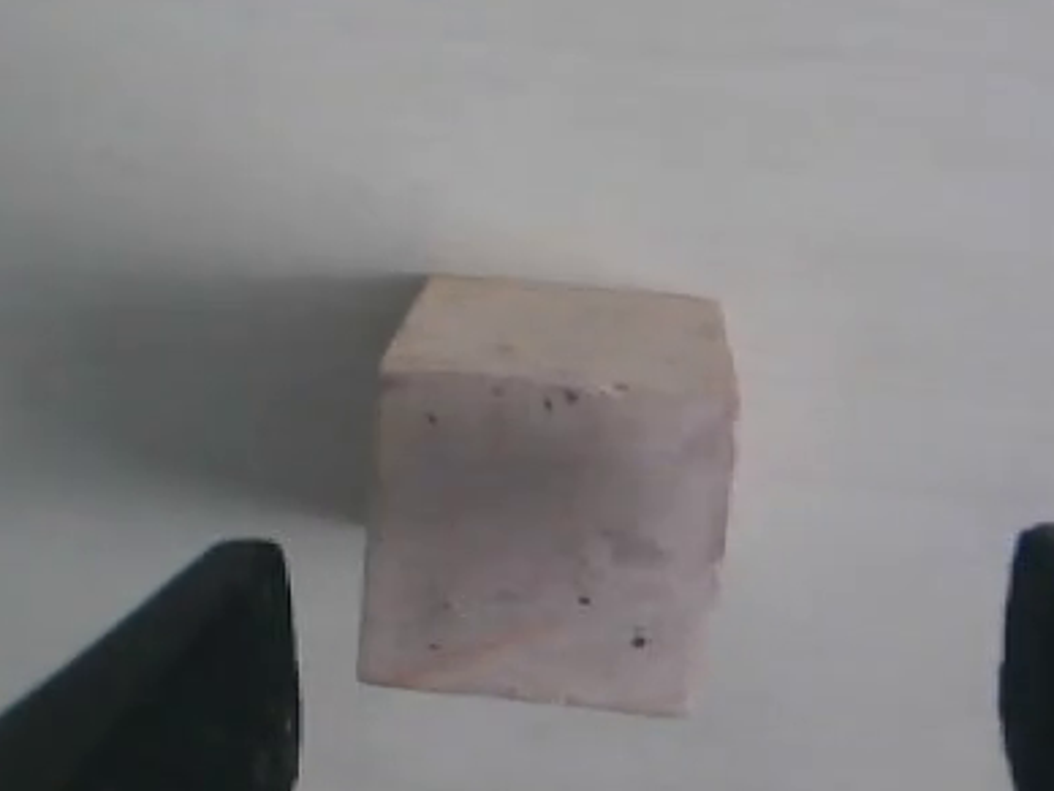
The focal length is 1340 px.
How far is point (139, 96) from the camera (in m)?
0.175
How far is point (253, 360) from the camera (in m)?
0.184
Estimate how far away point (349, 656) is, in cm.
19.6
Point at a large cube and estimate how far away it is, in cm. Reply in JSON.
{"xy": [558, 419], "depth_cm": 14.4}
